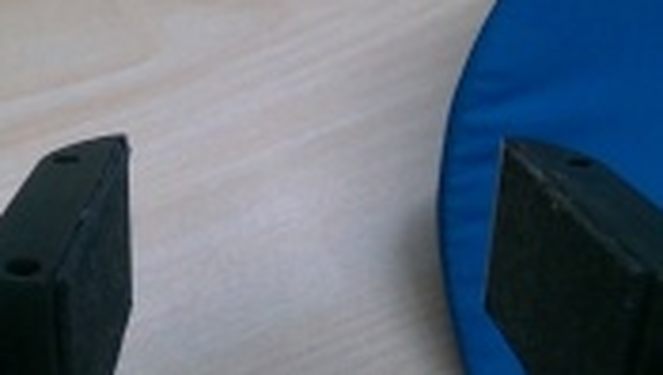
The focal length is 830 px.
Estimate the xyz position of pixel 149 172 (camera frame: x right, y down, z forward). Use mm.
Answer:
(-36, -3, 159)

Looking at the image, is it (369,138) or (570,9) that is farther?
(369,138)

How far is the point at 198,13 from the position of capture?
0.182 m

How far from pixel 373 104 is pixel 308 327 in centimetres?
5.3

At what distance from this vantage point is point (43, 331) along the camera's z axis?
7.5 centimetres

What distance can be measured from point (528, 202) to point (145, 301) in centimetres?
7.6

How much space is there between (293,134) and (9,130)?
0.187 ft

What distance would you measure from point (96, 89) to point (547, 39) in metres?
0.088

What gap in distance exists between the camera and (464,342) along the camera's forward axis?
141mm

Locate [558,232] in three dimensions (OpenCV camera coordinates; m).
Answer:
(0.023, 0.005, 0.088)

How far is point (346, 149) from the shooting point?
0.168 m

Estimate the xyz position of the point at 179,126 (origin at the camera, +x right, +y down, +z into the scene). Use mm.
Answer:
(-31, -12, 165)

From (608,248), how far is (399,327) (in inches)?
2.88

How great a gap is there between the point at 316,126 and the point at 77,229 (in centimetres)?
9.0

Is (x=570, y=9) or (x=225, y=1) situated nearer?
(x=570, y=9)

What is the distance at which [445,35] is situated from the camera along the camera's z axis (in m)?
0.187

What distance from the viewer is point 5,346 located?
7.5 centimetres

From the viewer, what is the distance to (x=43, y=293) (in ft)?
0.243

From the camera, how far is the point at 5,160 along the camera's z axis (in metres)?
0.155

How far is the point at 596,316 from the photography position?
81 millimetres
